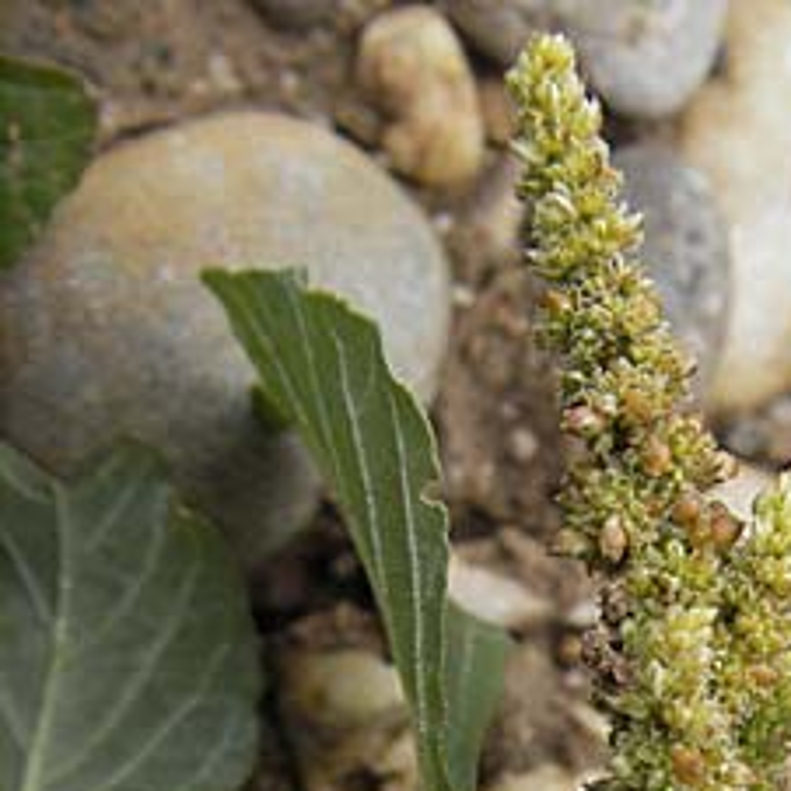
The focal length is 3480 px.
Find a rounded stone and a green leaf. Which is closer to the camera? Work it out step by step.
Rounded stone: at (680, 246), depth ≈ 35.5 cm
Green leaf: at (379, 523), depth ≈ 29.7 cm
Depths: 29.7 < 35.5
Closer to the camera: green leaf
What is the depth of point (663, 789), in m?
0.273
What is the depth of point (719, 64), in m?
0.371
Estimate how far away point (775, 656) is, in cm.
27.6
